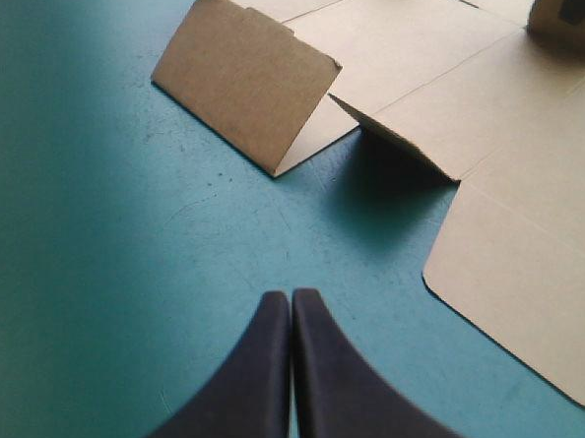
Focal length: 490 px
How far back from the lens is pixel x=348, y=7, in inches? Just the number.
23.1
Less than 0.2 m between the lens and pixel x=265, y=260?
No
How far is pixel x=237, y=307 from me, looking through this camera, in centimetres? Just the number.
30.6
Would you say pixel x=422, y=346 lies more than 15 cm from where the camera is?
Yes
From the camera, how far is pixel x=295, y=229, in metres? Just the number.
0.349
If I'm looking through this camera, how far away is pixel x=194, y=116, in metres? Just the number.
0.432
